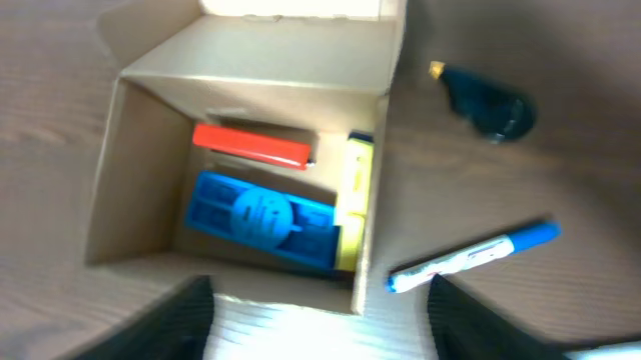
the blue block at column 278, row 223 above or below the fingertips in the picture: above
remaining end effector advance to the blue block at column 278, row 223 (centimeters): 15.9
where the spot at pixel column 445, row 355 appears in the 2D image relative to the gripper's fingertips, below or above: below
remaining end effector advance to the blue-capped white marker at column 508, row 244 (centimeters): 13.9
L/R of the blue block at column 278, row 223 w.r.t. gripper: left
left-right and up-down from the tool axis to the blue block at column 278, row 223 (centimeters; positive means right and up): -3.3, -7.6
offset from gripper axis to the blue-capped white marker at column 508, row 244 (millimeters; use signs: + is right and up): +149, -82
